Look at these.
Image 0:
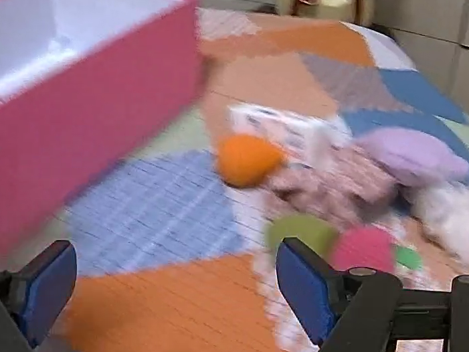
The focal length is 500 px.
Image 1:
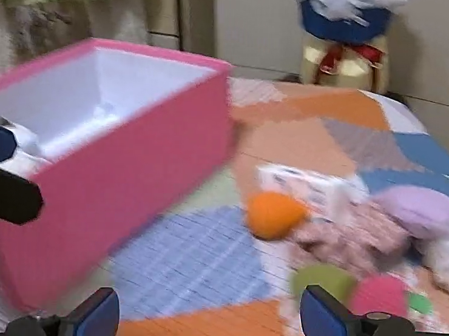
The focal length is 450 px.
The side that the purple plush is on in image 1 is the right.
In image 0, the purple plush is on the right.
